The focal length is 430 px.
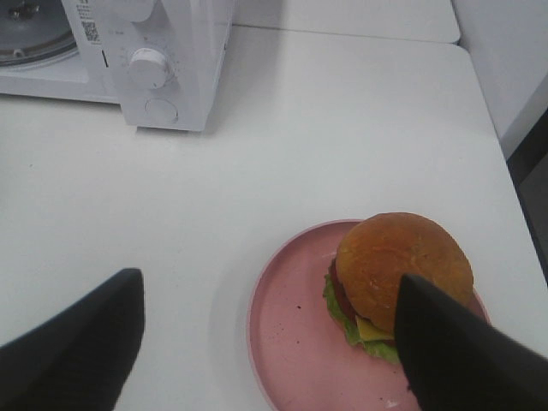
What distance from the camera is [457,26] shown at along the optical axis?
0.682 m

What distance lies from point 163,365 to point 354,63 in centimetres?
46.2

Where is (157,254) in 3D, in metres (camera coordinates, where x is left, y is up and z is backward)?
(0.113, -0.063, -0.416)

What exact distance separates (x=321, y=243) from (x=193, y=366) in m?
0.159

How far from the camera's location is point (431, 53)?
637 millimetres

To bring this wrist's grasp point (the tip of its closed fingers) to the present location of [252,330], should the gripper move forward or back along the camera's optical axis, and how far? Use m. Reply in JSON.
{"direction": "forward", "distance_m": 0.241}

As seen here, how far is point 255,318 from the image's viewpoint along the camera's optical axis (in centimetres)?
37.3

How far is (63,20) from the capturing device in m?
0.536

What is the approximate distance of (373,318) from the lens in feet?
1.063

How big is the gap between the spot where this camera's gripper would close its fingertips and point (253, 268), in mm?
296

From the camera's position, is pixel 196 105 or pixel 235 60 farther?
pixel 235 60

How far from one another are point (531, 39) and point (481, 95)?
0.345 ft

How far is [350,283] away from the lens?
334mm

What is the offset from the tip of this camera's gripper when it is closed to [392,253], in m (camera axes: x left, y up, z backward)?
(-0.088, -0.016, -0.200)

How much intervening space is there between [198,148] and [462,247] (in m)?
0.307

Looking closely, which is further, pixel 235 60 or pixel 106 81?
pixel 235 60

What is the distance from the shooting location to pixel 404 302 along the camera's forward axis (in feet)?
0.380

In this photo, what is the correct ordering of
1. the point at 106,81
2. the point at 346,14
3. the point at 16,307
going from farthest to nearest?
the point at 346,14
the point at 106,81
the point at 16,307

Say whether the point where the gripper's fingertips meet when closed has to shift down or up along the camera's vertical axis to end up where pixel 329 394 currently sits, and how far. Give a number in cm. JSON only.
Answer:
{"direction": "down", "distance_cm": 13.3}

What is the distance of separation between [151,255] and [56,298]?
88 mm

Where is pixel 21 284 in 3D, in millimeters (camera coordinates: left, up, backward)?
(229, -86, -392)

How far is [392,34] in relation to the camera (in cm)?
66.1

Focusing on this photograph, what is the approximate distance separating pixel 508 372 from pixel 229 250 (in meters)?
0.359

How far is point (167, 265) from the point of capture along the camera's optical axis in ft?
1.346

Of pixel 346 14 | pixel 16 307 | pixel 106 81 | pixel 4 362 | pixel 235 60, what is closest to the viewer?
pixel 4 362

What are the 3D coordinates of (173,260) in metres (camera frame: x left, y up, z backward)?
(0.097, -0.068, -0.413)

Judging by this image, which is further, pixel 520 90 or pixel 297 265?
pixel 520 90
